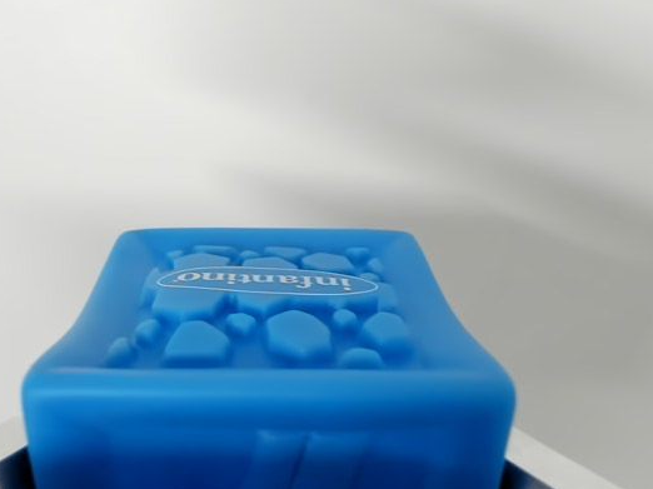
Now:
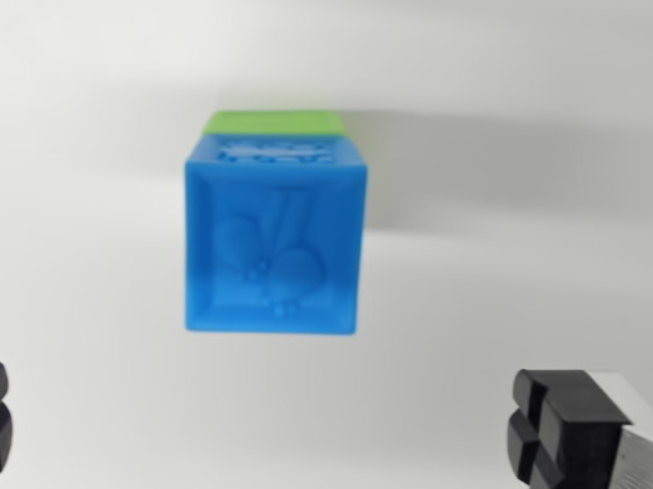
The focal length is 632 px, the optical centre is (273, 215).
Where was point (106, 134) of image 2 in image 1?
out of view
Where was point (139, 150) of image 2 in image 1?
out of view
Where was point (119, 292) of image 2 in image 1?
out of view
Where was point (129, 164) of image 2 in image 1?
out of view
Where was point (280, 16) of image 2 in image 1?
out of view
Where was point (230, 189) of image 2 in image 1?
out of view
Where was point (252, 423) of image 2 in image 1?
out of view
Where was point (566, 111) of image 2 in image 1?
out of view
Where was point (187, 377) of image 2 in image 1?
out of view
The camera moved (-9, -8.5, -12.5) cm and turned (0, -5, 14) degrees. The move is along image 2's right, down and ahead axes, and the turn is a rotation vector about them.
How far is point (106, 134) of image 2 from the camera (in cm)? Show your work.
Match in image 1: out of view, so can't triangulate
Estimated depth ≈ 28.6 cm
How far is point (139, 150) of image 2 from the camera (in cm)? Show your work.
Match in image 1: out of view, so can't triangulate
Estimated depth ≈ 28.8 cm
